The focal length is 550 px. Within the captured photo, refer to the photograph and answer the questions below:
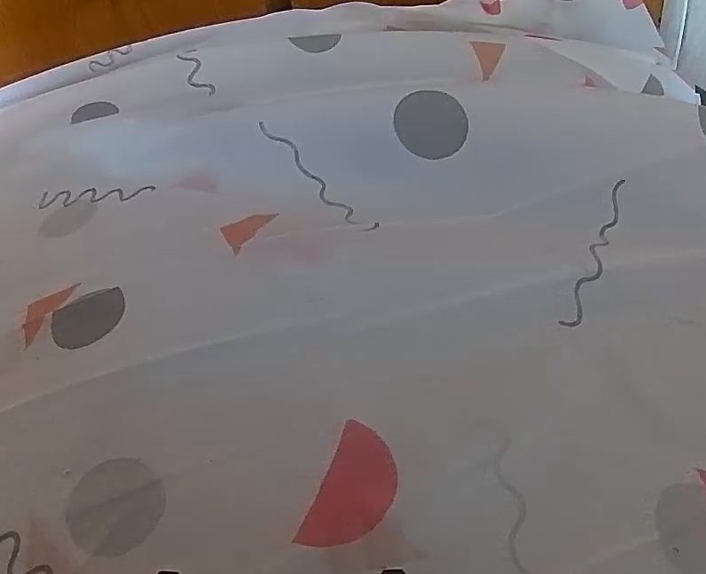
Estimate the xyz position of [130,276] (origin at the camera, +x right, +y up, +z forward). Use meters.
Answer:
(-0.084, 0.007, 0.198)

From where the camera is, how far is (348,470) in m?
0.136

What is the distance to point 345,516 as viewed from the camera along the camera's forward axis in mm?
126

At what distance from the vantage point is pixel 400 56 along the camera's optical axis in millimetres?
303

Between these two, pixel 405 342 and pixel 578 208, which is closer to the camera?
pixel 405 342

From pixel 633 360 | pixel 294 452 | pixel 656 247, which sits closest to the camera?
pixel 294 452

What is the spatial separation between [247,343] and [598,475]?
0.111m

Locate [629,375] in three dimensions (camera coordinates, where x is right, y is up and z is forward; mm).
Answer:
(89, -23, 159)

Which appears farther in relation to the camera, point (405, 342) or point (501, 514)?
point (405, 342)

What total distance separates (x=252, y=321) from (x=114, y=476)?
0.066 metres

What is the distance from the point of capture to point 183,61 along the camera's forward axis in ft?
0.945

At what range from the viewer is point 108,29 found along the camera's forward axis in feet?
1.198

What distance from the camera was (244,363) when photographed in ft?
0.534

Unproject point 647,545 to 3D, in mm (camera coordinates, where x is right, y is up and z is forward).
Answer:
(80, -61, 117)

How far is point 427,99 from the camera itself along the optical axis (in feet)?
0.729

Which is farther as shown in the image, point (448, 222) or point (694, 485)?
point (448, 222)

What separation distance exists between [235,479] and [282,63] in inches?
9.47

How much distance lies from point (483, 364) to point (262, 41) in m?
0.232

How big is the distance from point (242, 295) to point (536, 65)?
0.251 m

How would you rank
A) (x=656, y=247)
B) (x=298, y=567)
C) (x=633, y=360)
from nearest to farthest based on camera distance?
(x=298, y=567)
(x=633, y=360)
(x=656, y=247)

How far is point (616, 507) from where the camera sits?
126 millimetres

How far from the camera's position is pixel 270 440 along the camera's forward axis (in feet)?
0.468

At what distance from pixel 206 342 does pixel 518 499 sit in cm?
10.5
